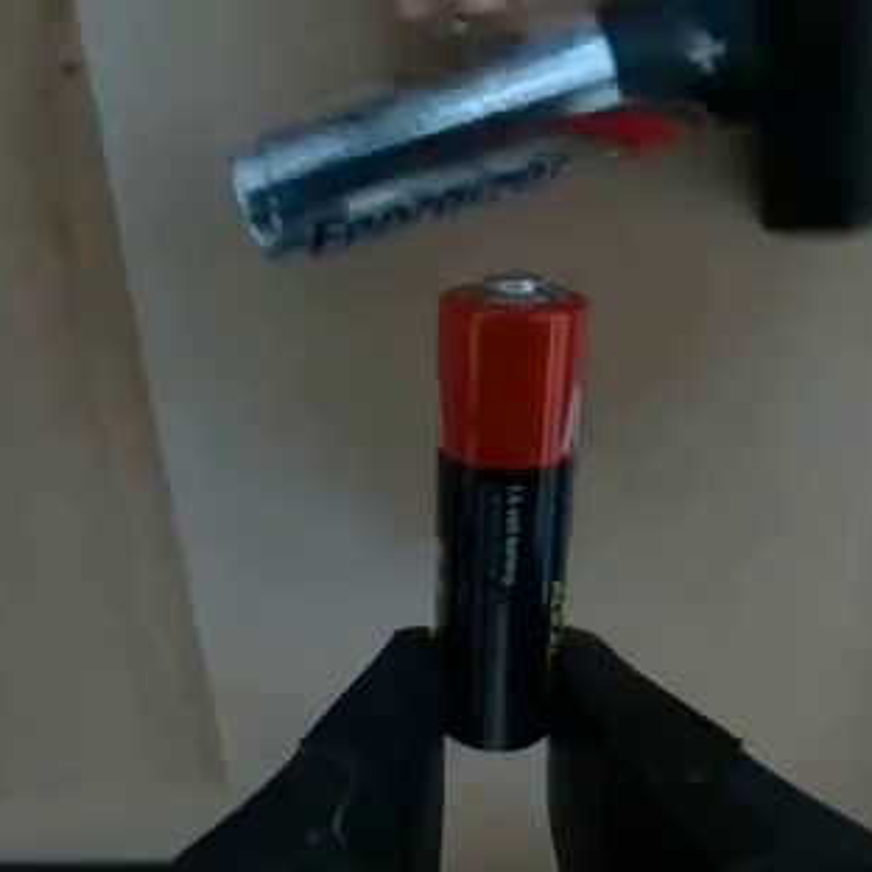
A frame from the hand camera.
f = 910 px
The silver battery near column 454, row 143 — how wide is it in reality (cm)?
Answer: 1.2
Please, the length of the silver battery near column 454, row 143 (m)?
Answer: 0.037
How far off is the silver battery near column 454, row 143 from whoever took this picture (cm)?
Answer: 8.7
